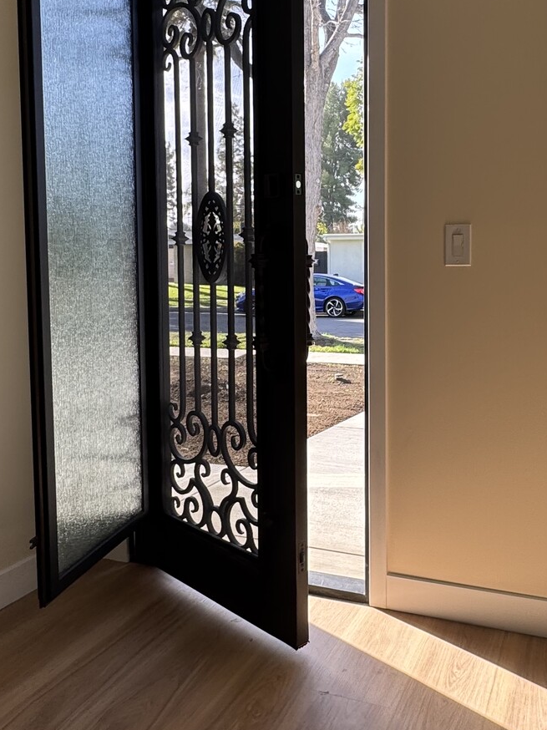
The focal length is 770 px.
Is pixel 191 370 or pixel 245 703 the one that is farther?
pixel 191 370

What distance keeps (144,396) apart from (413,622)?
111 cm

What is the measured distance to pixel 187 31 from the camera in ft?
7.53

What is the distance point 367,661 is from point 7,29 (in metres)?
2.19

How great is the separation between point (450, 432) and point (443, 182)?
2.41 ft

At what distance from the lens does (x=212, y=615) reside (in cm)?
244

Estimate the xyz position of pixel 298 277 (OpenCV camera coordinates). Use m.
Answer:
(0.07, -0.24, 2.03)

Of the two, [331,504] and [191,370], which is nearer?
[191,370]

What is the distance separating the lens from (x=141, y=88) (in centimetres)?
242

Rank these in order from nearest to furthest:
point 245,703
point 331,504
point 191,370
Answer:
point 245,703 < point 191,370 < point 331,504

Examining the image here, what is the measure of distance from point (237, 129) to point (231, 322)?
560 millimetres

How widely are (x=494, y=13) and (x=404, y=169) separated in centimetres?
49

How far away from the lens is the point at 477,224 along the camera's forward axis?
2131 millimetres

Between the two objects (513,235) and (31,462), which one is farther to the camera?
(31,462)

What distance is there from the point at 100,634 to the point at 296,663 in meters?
0.60

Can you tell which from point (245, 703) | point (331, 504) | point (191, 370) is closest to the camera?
point (245, 703)

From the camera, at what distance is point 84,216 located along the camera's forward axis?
87.2 inches

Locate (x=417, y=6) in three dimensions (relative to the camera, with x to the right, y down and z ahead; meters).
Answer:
(0.42, -1.04, 2.12)

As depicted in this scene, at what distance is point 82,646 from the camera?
229cm

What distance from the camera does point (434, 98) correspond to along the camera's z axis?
84.0 inches

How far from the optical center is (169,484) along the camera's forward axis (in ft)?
8.53

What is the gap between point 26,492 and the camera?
2668mm

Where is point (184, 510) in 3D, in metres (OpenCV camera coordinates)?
(-0.27, 0.45, 2.53)
